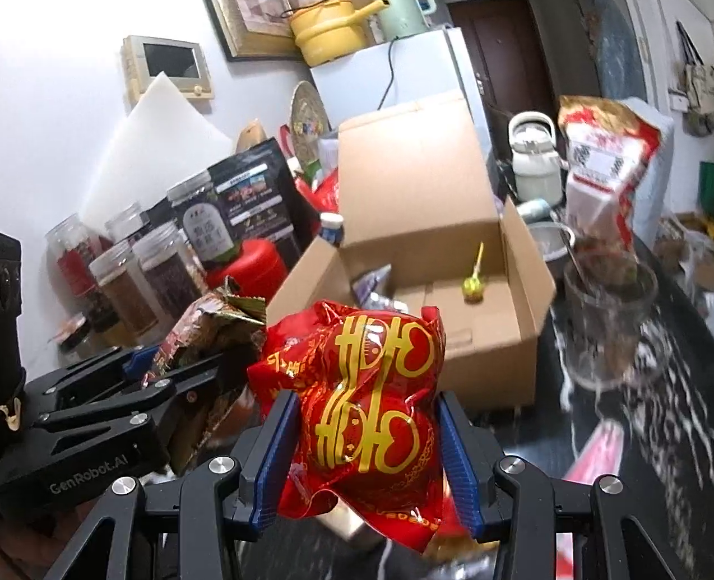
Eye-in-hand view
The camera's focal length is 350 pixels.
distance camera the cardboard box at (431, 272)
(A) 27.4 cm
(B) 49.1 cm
B
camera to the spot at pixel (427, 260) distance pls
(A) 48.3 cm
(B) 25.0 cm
A
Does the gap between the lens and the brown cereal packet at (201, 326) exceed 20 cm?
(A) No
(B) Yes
A
